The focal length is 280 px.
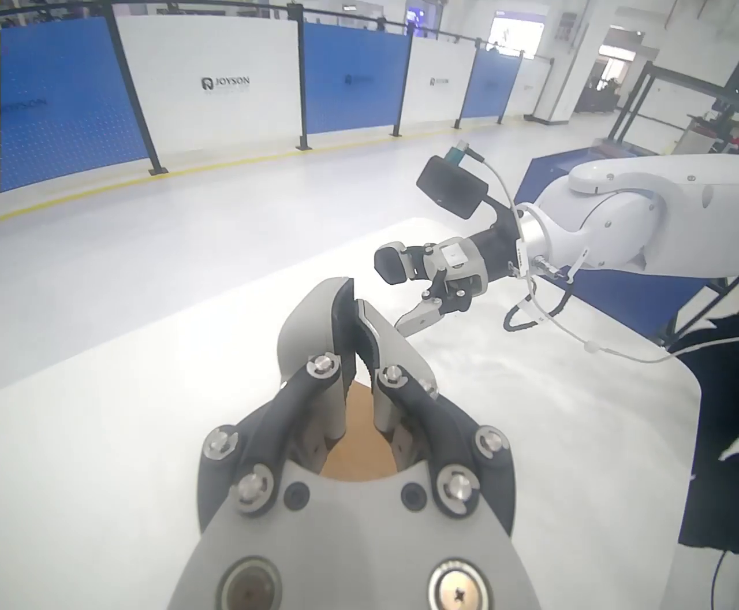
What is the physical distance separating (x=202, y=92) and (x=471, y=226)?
2503 millimetres

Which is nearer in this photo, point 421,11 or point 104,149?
point 104,149

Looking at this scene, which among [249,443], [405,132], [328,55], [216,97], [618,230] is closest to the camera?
[249,443]

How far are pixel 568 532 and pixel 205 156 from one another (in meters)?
3.29

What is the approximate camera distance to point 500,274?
0.29 m

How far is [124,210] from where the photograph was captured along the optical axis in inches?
75.83

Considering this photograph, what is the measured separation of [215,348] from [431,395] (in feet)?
1.12

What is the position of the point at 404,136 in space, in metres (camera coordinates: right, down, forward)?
(0.625, -2.322, 3.752)

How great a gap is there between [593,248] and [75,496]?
53.8cm

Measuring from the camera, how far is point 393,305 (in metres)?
0.44

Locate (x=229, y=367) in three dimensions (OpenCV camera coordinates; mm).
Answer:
(-160, 76, 337)

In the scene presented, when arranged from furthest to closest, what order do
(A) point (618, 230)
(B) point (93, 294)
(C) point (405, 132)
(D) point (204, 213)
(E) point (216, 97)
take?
(C) point (405, 132) → (E) point (216, 97) → (D) point (204, 213) → (B) point (93, 294) → (A) point (618, 230)

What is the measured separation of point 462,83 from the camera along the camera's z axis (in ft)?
12.32

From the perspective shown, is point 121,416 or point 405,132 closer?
point 121,416

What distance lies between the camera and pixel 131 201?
2.02 meters

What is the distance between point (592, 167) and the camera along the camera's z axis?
0.803 ft

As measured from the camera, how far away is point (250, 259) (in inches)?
63.81

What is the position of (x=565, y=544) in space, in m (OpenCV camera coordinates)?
(0.190, 0.220, 0.232)

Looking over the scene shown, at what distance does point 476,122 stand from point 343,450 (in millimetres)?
5666

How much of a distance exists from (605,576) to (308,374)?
1.138ft

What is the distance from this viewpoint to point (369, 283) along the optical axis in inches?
18.74

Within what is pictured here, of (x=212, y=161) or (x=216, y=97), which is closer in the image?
(x=216, y=97)

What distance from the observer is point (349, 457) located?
10.68 inches
